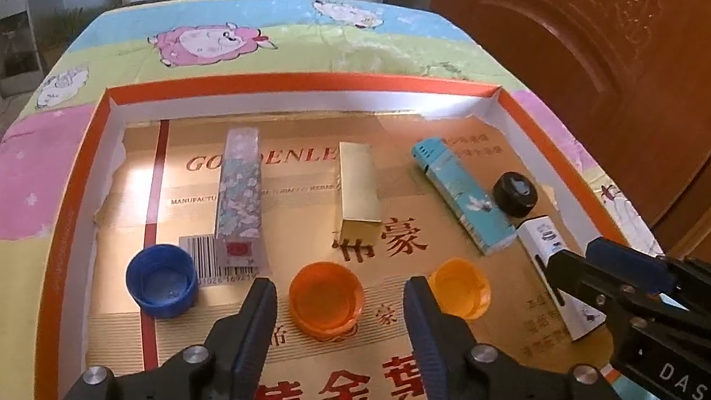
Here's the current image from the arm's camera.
quick one: does the teal box at [490, 230] move right or left to get to the small orange cap at [325, 292]? -> Left
When the gold box at [357, 196] is moved to the small orange cap at [325, 292], is the motion up or down in the image? -> Down
To bring the small orange cap at [325, 292] to the blue cap at [162, 282], should the robot move it toward the left or the right side of the image? -> Left
The teal box at [490, 230] remains still. In the picture, must the small orange cap at [325, 292] travel down or up to get to it? -> Up
